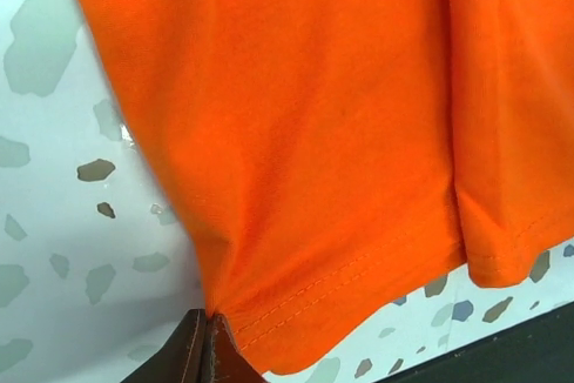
Moving straight along its axis, the tool tip reaches the level of the orange t-shirt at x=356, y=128 after 4.9 cm.
With respect to the gripper tips, the lateral displacement of the orange t-shirt is 5.0 cm to the right.
